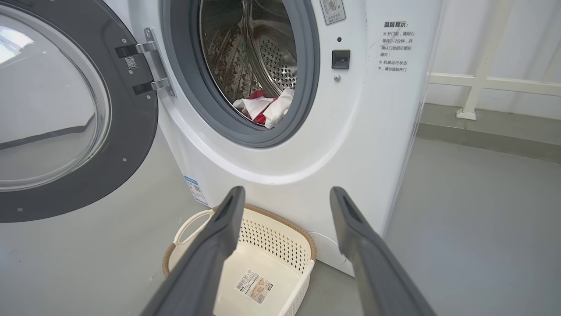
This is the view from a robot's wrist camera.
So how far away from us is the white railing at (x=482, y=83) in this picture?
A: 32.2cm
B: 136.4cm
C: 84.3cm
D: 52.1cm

C

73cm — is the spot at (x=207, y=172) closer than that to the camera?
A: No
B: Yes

B

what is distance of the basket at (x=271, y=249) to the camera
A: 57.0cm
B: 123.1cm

A

